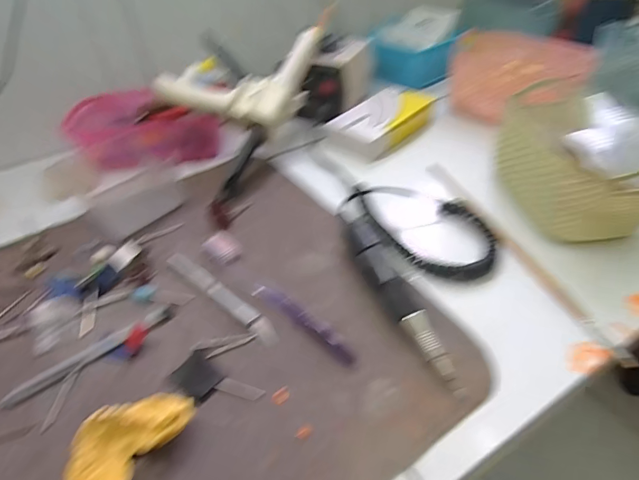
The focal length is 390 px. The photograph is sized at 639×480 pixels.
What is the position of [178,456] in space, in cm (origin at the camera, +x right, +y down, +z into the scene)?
(-9.1, 13.9, 24.8)

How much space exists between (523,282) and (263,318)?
0.226 m

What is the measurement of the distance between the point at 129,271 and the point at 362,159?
0.295 meters

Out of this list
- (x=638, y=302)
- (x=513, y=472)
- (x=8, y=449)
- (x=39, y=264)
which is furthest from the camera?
(x=513, y=472)

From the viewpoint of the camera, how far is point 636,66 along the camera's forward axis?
0.577 meters

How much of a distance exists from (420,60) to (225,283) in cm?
47.7

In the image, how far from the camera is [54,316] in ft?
1.046

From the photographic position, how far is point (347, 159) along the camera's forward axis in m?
0.490

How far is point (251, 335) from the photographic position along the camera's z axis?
310 mm

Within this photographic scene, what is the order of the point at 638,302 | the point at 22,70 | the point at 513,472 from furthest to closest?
the point at 513,472 > the point at 22,70 > the point at 638,302

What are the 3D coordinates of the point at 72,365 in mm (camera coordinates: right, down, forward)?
(-187, 95, 293)

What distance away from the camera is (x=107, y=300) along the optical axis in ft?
1.105

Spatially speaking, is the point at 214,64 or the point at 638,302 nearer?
the point at 638,302

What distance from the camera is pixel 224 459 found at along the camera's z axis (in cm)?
24.3

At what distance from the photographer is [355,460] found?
0.244m

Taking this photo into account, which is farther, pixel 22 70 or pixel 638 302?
pixel 22 70

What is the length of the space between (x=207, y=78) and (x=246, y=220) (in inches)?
9.15

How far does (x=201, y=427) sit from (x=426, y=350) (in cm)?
16.6

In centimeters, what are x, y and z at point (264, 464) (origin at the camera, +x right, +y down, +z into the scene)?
(-3.4, 14.0, 24.1)

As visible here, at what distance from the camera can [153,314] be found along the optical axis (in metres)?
0.318

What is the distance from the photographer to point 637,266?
34.5cm

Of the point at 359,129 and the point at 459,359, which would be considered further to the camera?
the point at 359,129

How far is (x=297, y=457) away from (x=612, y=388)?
112.8cm
